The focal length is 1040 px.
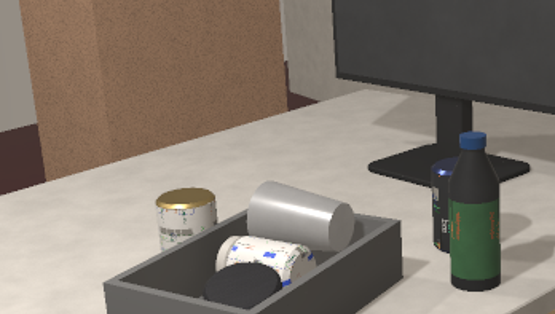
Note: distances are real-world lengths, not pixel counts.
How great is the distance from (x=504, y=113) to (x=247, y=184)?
0.581m

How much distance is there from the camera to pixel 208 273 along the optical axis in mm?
1251

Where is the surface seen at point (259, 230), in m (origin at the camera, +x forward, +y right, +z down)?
(1.245, -0.022, 0.088)

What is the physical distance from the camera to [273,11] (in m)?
2.646

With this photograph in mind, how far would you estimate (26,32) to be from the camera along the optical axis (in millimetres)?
2531

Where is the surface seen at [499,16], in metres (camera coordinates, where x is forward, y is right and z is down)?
(1.507, 0.319, -0.201)

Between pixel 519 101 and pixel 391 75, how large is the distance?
26.1 centimetres

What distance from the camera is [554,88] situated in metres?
1.459

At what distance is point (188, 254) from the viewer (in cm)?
121.8

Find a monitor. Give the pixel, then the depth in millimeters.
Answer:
(461, 3), 1558 millimeters

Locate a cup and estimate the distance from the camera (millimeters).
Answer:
(299, 217), 1217 millimeters

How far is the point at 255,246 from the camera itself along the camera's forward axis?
1.209 m

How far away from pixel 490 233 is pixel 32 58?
1.623m

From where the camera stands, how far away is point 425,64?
164.6cm

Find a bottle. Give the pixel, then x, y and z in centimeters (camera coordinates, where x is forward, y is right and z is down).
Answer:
[474, 217], at (117.9, 22.3, 6.9)

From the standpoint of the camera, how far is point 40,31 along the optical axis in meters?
2.478
